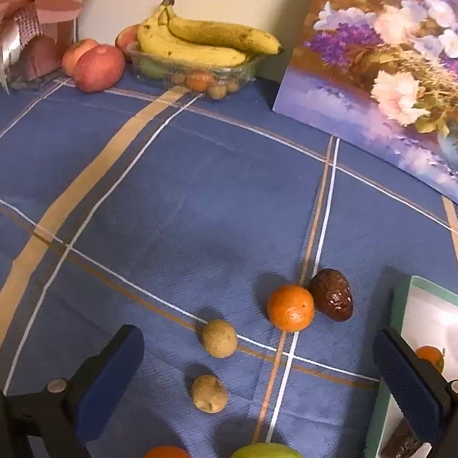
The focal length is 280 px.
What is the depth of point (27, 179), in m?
0.210
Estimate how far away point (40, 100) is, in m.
0.274
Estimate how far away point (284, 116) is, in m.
0.346
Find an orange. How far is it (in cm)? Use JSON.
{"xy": [290, 306], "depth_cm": 18.9}
